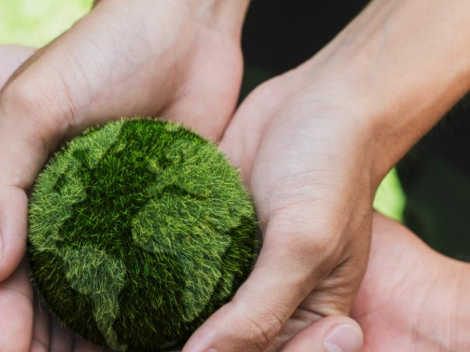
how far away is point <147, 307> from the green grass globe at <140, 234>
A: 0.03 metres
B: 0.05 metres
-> A
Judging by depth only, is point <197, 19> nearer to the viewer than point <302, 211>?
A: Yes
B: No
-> B
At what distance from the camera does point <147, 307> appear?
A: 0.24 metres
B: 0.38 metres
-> B
